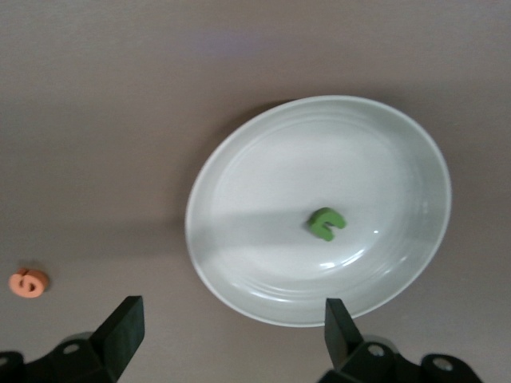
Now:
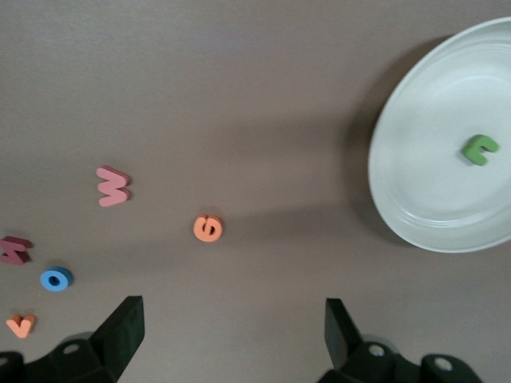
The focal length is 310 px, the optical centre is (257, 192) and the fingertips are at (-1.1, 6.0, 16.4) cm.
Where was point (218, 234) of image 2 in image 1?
[39, 292]
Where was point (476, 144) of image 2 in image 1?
[319, 220]
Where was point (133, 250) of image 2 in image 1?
out of view
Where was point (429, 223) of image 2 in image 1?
[274, 290]
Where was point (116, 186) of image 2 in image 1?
out of view
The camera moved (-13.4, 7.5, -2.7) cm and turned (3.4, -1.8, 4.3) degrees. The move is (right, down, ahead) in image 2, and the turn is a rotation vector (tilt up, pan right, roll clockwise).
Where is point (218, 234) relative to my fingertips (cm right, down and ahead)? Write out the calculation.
Match in image 1: (39, 292)
Lens distortion: small
Without the rotation = (39, 292) rotated by (-3.4, 1.8, -4.3) degrees = (57, 326)
Parallax in x = 57 - 218 = -161 px
Pixels from centre = 57 - 257 = -200 px
Depth = (focal length * move right - pixels from centre * move ahead) / parallax = (310 * (-13.4) - (-200) * (-2.7)) / (-161) = (-4154 - 540) / (-161) = -4694 / (-161) = 29.2 cm
Right of the camera = (x - centre x) * depth / focal length = (218 - 257) * 29.2 / 310 = -3.7 cm
Down from the camera = (y - centre y) * depth / focal length = (234 - 192) * 29.2 / 310 = 4.0 cm
Offset = (right, down, depth) - fingertips = (-3.7, 4.0, 29.2) - (-1.1, 6.0, 16.4) = (-2.6, -2.0, 12.8) cm
Is that point where the fingertips would close? no
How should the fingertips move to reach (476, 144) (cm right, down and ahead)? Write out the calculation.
Match in image 1: (319, 220)
Lens distortion: small
Without the rotation = (319, 220) rotated by (-3.4, 1.8, -4.3) degrees = (332, 234)
Parallax in x = 332 - 476 = -144 px
Pixels from centre = 332 - 257 = 75 px
Depth = (focal length * move right - pixels from centre * move ahead) / parallax = (310 * (-13.4) - 75 * (-2.7)) / (-144) = (-4154 - (-202.5)) / (-144) = -3951.5 / (-144) = 27.4 cm
Right of the camera ≈ 19.6 cm
Down from the camera ≈ -4.3 cm
Offset = (right, down, depth) - fingertips = (19.6, -4.3, 27.4) - (-1.1, 6.0, 16.4) = (20.7, -10.3, 11.0) cm
Is that point where the fingertips would close? no
